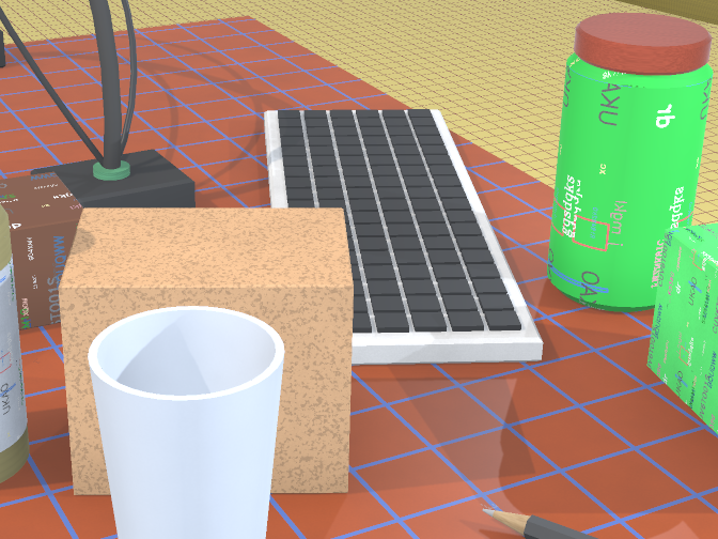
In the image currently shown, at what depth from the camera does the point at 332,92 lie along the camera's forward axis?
1.08m

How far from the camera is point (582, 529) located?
564 mm

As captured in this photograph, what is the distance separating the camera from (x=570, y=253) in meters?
0.74

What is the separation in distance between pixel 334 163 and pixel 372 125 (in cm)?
8.0

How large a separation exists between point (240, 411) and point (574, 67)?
0.34m

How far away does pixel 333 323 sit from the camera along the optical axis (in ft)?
1.79

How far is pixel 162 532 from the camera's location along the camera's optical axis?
1.492ft

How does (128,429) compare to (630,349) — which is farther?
(630,349)

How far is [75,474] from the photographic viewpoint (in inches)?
22.43

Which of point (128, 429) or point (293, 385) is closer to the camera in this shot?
point (128, 429)

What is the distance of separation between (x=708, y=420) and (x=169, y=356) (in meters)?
0.28

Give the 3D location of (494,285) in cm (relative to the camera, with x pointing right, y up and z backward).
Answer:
(7.2, -0.8, -73.3)

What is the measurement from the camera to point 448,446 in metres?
0.62

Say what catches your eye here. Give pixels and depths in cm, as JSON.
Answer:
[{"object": "keyboard", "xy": [404, 234], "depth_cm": 79.0}, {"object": "jar", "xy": [626, 154], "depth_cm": 70.1}]

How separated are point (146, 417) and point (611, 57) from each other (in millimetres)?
357

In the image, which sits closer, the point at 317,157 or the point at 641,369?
the point at 641,369

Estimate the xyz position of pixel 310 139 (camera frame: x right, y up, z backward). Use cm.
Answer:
(-3.3, 8.9, -93.2)

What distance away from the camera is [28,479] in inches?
23.02
